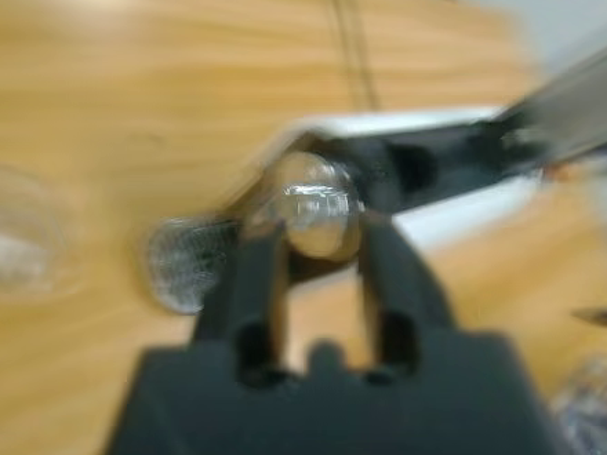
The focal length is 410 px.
(1) What's nearer the camera in this picture, pixel <71, 454> or pixel <232, 21>?
Solution: pixel <71, 454>
(2) what's the gap in depth from pixel <414, 14> to pixel <558, 0>
[cm] Just the number.
Solution: 109.4
(3) Can you estimate how far pixel <71, 454> is from pixel <232, 21> in cm? Just the number.
Solution: 44.8
(4) Camera distance of pixel <487, 44> in cm? Just the number.
Solution: 81.4
(5) nearer the camera? pixel <87, 326> or pixel <363, 32>
Solution: pixel <87, 326>
(6) Estimate the distance that separates pixel <487, 44> and pixel <363, 32>. [cm] Just the number.
Solution: 34.8
